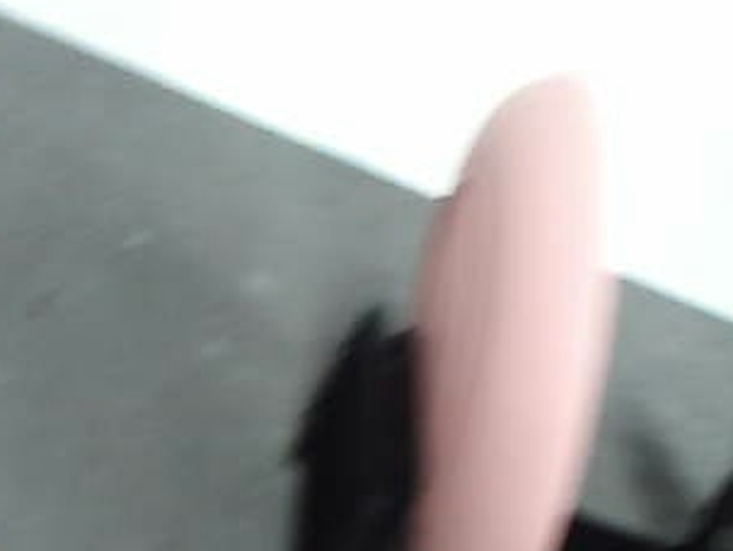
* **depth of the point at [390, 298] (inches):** 24.6
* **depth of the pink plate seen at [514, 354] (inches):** 11.4
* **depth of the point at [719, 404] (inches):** 27.7
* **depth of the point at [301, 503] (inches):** 17.1
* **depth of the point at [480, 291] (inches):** 12.7
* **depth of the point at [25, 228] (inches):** 20.7
